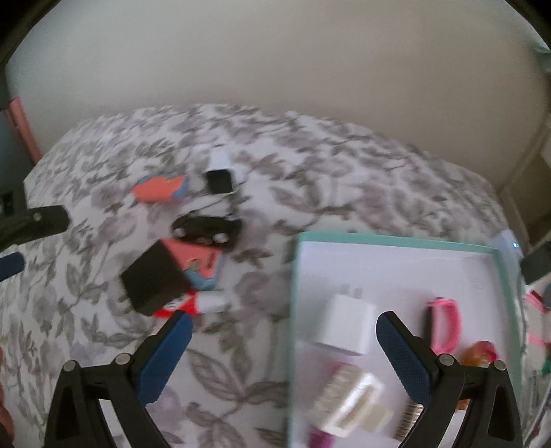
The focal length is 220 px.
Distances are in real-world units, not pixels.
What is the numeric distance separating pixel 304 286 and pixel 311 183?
5.11 inches

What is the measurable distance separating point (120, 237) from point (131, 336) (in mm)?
120

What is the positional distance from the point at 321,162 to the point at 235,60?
30.4 centimetres

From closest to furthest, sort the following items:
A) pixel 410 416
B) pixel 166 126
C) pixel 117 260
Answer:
pixel 410 416 → pixel 117 260 → pixel 166 126

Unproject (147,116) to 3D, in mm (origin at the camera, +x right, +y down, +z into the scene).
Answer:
(-295, -257, 409)

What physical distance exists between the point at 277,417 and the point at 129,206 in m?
0.288

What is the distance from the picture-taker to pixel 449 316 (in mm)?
162

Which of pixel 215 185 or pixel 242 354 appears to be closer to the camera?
pixel 242 354

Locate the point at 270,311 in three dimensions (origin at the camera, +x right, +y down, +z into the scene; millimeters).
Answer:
(-4, 74, 178)

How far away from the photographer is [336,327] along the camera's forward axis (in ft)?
0.469

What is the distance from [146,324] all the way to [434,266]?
0.997 ft

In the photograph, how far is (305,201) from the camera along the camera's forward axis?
0.812 feet

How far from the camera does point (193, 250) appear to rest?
189 millimetres

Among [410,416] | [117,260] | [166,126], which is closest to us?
[410,416]

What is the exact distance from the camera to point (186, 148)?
31.4 cm

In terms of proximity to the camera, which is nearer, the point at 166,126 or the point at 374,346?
the point at 374,346

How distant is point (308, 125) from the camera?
0.357 metres

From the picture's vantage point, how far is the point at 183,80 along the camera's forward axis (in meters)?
0.410

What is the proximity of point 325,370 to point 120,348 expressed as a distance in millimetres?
187

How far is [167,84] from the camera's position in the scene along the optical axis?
41.9cm

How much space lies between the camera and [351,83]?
1.149ft

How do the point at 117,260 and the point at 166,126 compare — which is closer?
the point at 117,260

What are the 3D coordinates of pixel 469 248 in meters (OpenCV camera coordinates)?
(0.236, 0.022, 0.193)
